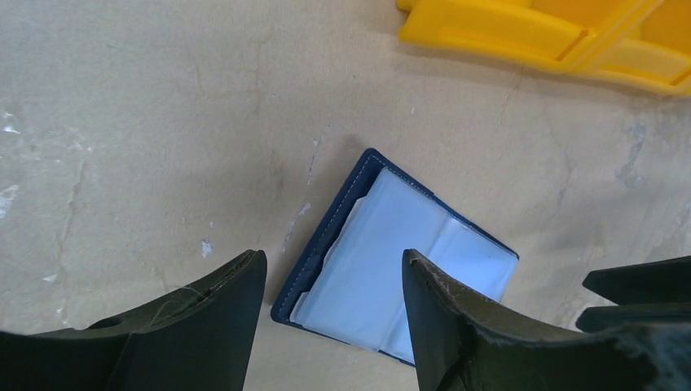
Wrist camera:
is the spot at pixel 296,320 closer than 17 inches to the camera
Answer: Yes
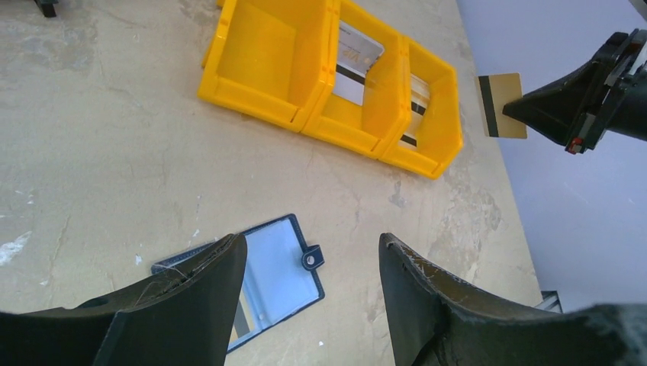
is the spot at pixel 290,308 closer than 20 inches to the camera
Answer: Yes
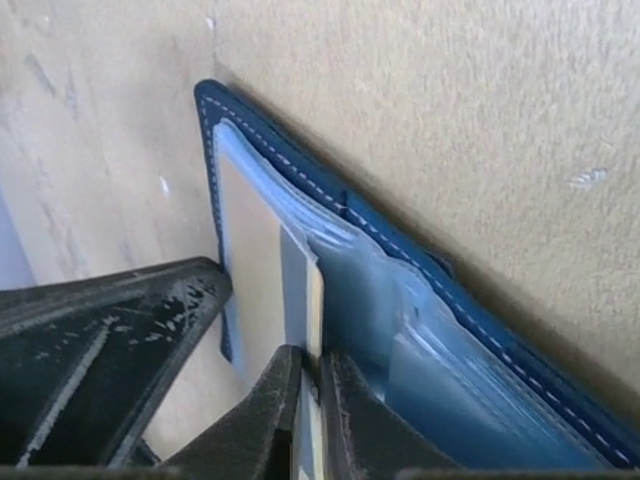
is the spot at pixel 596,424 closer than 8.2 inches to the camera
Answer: Yes
